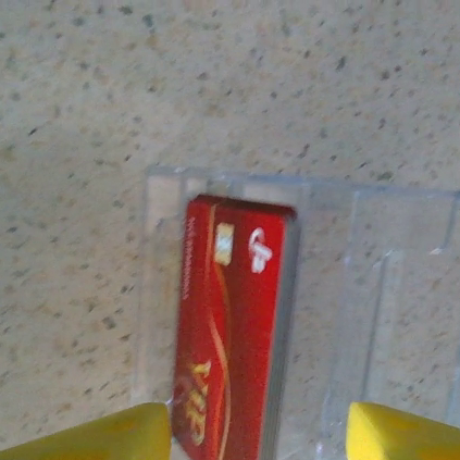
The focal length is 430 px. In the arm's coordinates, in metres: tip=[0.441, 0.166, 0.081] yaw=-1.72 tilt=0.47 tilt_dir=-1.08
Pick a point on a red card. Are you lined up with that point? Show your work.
Red card: pixel (234, 348)
Where the gripper would land: (214, 367)
Error right in the picture: about 0.004 m
Error up in the picture: about 0.007 m
Picture right, in the arm's axes = (cos(yaw), sin(yaw)) = (cos(-1.72), sin(-1.72)) = (-0.149, -0.989)
Picture up, in the arm's axes = (-sin(yaw), cos(yaw)) = (0.989, -0.149)
Move = error right * picture right + error up * picture up = 0.004 * (-0.149, -0.989) + 0.007 * (0.989, -0.149) = (0.006, -0.005) m
Target = tip + move = (0.441, 0.166) + (0.006, -0.005) = (0.447, 0.161) m
Distance to move = sqrt(0.006^2 + (-0.005)^2) = 0.008 m
Lined up (within 0.02 m)? 0.008 < 0.02, so yes
